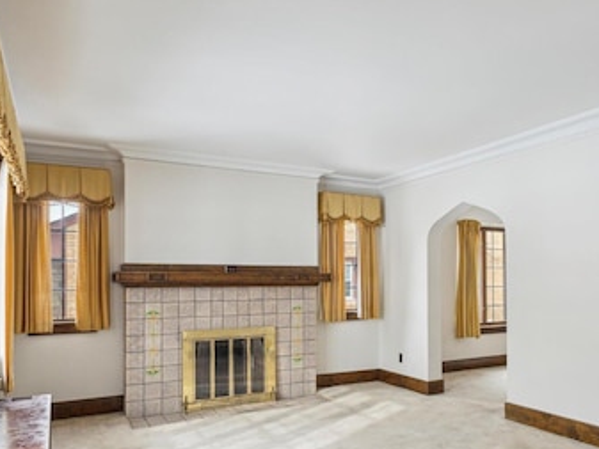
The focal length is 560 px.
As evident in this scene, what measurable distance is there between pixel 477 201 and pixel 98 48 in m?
3.64

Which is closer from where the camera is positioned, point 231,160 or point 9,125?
point 9,125

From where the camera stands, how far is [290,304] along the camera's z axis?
637cm

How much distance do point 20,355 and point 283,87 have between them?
367cm

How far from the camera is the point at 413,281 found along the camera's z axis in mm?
6561

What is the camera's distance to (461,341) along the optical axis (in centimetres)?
791

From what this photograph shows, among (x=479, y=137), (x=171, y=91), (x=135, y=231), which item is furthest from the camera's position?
(x=135, y=231)

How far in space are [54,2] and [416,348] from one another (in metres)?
4.96

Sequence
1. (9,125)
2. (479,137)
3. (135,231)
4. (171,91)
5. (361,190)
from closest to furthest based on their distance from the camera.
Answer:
1. (9,125)
2. (171,91)
3. (479,137)
4. (135,231)
5. (361,190)

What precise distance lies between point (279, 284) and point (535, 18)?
416 centimetres

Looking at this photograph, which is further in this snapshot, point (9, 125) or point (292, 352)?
point (292, 352)

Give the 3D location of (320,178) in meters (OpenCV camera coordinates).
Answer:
(0.29, -0.55, 6.97)

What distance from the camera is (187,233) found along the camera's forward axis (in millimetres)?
6093

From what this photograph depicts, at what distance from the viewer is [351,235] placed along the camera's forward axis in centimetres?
716

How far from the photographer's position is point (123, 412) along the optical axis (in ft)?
19.0

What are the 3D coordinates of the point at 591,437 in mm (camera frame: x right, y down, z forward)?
(2324, 1702, 4046)

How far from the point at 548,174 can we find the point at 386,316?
3043mm

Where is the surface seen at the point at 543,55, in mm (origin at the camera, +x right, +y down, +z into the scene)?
(1449, -1001, 3226)

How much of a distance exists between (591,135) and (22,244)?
5.09 m

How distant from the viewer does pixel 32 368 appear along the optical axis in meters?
5.61

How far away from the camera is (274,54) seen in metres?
3.40

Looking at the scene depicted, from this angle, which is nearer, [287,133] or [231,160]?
[287,133]

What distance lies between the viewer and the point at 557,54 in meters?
3.19
